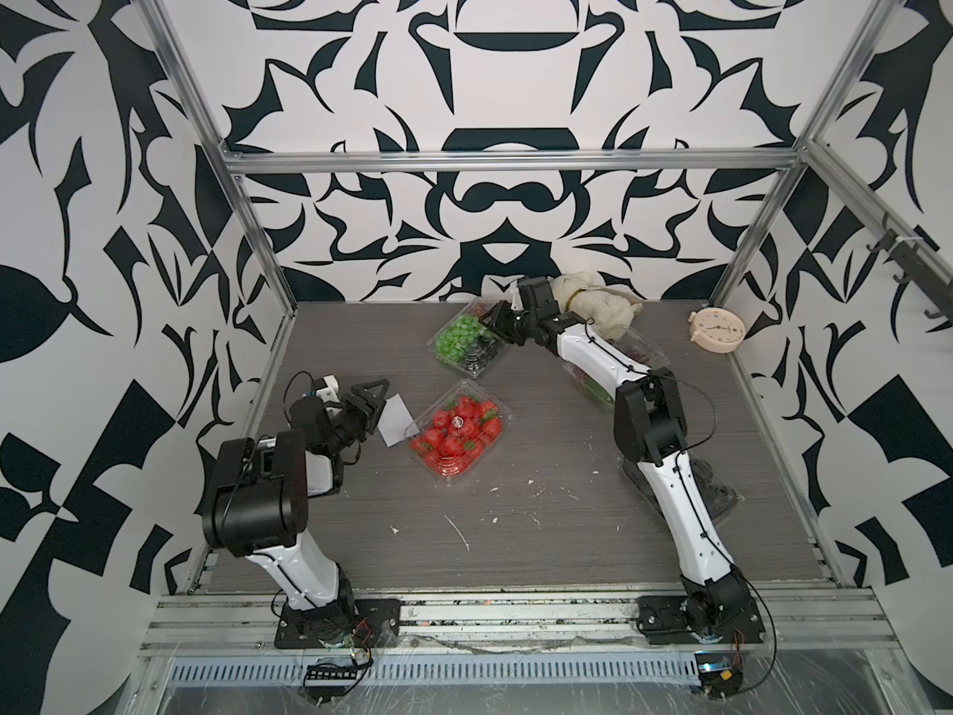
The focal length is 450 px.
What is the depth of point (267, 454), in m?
0.559
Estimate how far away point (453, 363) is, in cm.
103.8
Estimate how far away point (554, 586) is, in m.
0.806
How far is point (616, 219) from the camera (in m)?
1.085
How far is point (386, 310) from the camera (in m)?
1.244
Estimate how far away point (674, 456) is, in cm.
66.8
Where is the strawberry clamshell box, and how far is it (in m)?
(467, 426), 0.907 m
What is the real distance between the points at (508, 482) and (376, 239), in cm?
66.1
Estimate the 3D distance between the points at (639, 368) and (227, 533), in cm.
57.4
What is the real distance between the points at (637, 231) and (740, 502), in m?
0.644
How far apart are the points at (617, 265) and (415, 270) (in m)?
0.533
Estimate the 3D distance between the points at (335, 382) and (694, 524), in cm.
67.9
